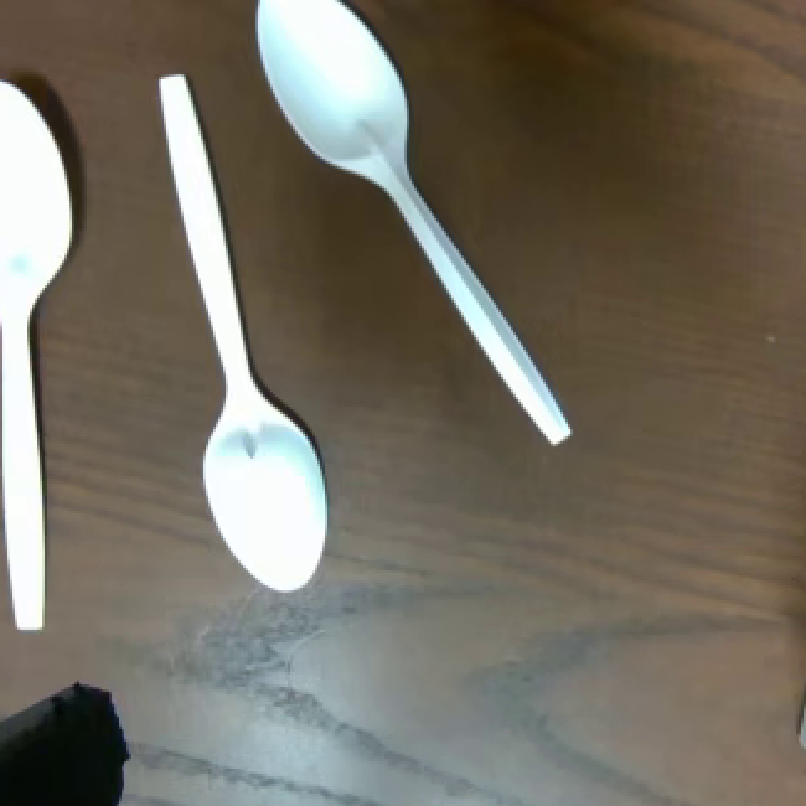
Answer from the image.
Measured at the fingertips, my distance to the white spoon @ [326, 63] is 23.0 cm.
The arm's lateral step to align the jaws with the white plastic utensil handle @ [23, 455] is 14.8 cm left.
To be level with the white plastic utensil handle @ [23, 455], the gripper must still advance 15.7 cm.
